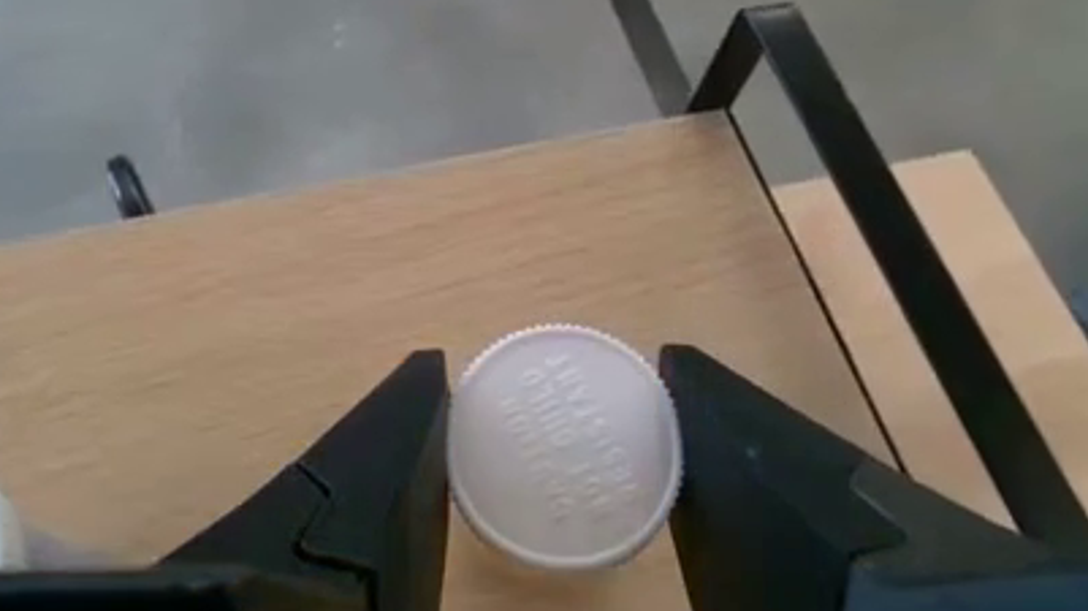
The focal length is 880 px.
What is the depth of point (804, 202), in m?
0.360
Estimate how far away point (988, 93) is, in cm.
151.5
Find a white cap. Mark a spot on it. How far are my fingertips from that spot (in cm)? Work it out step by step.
Where the fingertips would meet: at (559, 385), depth ≈ 10.9 cm
White cap: at (562, 438), depth ≈ 9.4 cm
Forward = object depth - fingertip depth = 9.4 - 10.9 = -1.5 cm
Right of the fingertips ≈ -0.1 cm
Down from the fingertips ≈ 0.3 cm
Straight-line distance = √(forward² + right² + down²) = √((-1.5)² + (-0.1)² + 0.3²) = 1.5 cm
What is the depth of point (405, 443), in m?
0.078
